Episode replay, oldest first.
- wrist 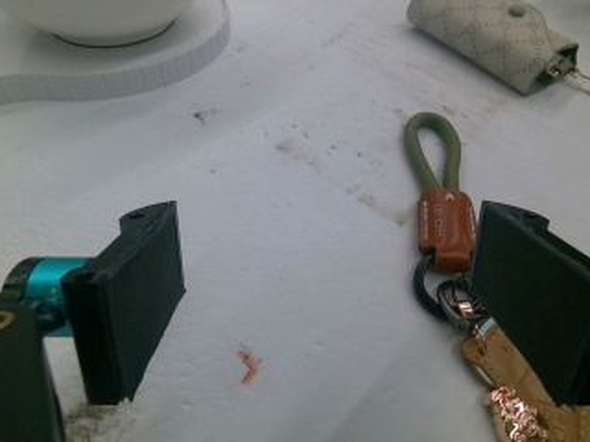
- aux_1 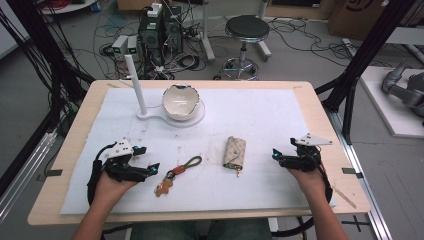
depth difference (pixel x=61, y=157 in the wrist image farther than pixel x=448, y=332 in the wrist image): 3.9 centimetres.
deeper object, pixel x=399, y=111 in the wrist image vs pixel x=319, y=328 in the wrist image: Pixel x=399, y=111 in the wrist image.
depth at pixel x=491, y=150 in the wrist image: 21.7 centimetres.
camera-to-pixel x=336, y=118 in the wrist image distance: 22.3 centimetres.
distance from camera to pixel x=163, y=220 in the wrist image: 9.1 centimetres.
